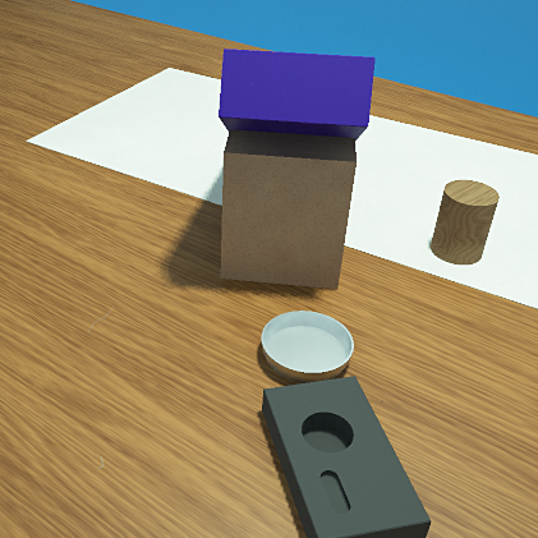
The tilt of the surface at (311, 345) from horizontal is 0 deg.
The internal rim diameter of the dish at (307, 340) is 5 centimetres.
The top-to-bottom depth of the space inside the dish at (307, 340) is 1 centimetre.
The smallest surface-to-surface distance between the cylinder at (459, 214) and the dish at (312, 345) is 12 centimetres.
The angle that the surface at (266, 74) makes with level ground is 58 deg.
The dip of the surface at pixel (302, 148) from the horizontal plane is 0 deg.
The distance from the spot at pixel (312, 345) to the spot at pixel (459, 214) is 14 centimetres.
